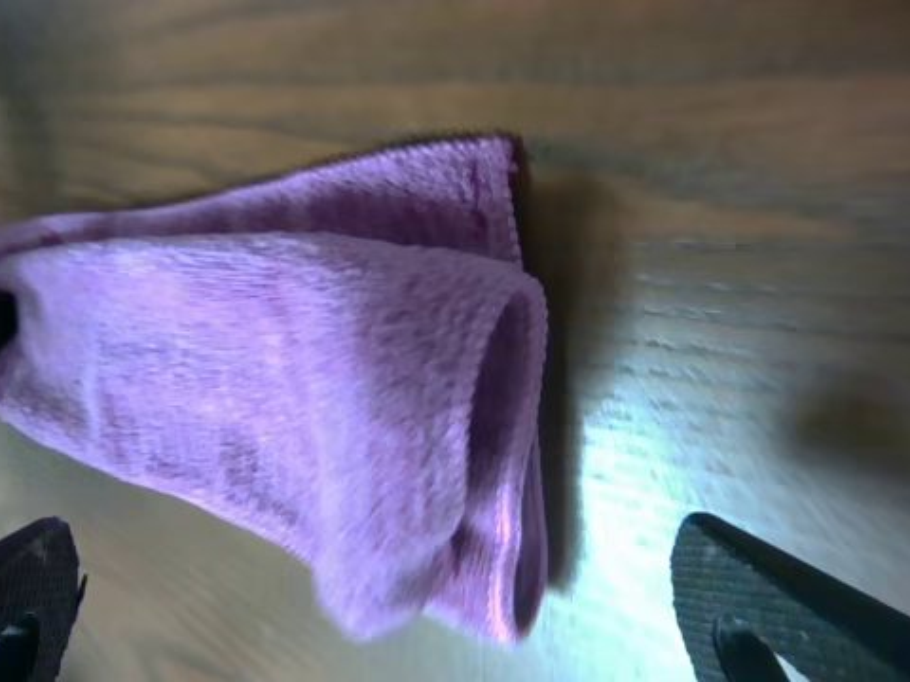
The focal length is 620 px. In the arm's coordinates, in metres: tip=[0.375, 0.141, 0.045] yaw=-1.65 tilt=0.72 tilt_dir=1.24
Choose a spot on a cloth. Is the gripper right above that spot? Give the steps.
Cloth: at (272, 357)
Going straight down, the gripper lands at: (496, 469)
Error right in the picture ≈ -0.074 m
Error up in the picture ≈ 0.008 m
Picture right, in the arm's axes = (cos(yaw), sin(yaw)) = (cos(-1.65), sin(-1.65)) = (-0.079, -0.997)
Picture up, in the arm's axes = (-sin(yaw), cos(yaw)) = (0.997, -0.079)
Move = error right × picture right + error up × picture up = -0.074 × (-0.079, -0.997) + 0.008 × (0.997, -0.079) = (0.014, 0.073) m
Goal = tip + move = (0.375, 0.141) + (0.014, 0.073) = (0.389, 0.214) m
Length of the move = √(0.014² + 0.073²) = 0.074 m
Lined up (within 0.02 m)? 0.074 ≥ 0.02, so no
